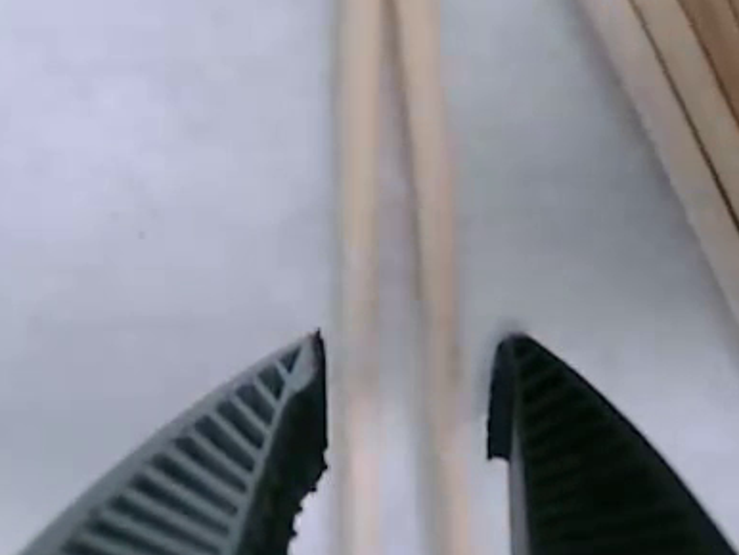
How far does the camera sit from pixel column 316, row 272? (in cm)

~13.2cm

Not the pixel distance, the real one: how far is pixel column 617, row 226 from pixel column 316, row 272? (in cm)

~4.5cm

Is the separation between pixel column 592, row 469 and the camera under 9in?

yes

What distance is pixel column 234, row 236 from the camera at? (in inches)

~5.2in

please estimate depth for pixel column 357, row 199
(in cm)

~12.7cm

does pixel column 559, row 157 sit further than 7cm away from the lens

yes

